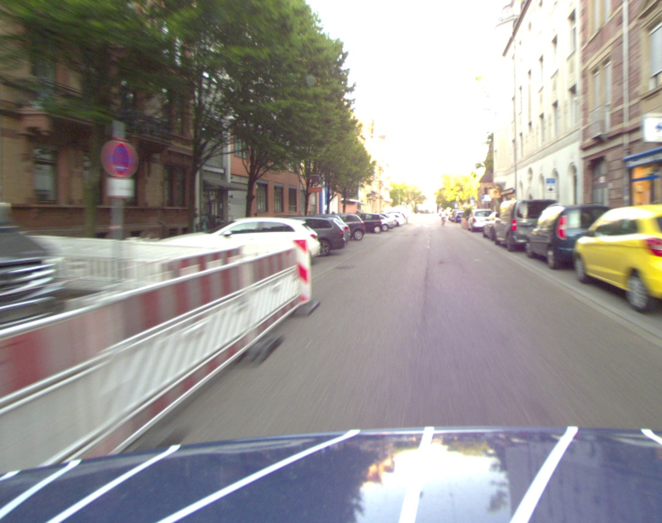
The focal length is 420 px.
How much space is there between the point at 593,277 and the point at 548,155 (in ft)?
60.3

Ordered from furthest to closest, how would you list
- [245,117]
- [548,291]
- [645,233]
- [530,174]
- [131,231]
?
[530,174], [131,231], [245,117], [548,291], [645,233]

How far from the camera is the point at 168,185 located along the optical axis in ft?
84.5

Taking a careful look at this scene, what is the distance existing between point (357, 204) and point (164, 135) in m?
52.0

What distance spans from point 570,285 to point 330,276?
6264mm

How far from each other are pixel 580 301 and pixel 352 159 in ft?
96.1

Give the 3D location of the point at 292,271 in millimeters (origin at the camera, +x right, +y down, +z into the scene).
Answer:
(-513, 145, 7027)

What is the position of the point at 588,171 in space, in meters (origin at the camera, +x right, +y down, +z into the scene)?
(10.96, -3.77, 15.90)

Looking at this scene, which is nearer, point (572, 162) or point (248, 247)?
point (248, 247)

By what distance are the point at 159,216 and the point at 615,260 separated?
68.9 ft

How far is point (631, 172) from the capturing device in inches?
477

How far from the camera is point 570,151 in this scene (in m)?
18.2

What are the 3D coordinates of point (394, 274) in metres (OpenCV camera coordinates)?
(1.80, 0.35, 11.53)

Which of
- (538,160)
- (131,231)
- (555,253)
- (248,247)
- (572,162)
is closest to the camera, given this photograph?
(555,253)

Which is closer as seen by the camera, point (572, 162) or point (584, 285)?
point (584, 285)

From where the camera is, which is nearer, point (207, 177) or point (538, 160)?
point (538, 160)

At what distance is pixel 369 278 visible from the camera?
11.1 m

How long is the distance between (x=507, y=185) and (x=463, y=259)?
2532 cm

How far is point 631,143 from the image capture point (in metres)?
12.1

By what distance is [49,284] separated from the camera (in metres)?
6.23

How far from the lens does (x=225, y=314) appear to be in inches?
184

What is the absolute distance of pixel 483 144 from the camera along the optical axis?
51.4 meters

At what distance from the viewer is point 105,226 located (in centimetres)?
1937
